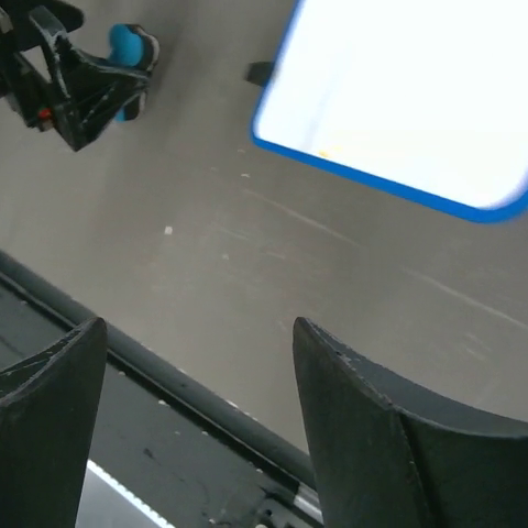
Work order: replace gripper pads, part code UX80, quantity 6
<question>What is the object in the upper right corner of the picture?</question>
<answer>It is a white, flat panel or tray with rounded corners and a blue rim.</answer>
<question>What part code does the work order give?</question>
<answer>UX80</answer>
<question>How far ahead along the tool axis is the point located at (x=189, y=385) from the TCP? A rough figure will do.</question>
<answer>About 10cm.</answer>
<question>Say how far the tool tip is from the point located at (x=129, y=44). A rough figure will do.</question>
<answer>About 26cm.</answer>
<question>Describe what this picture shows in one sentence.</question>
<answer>Two dark gripper fingers reach in from the bottom over a grey-brown surface, with a blue-rimmed white object at the upper right and a black mechanical device at the upper left.</answer>
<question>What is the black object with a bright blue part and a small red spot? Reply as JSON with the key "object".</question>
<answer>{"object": "black mechanical gripper or claw-like device"}</answer>
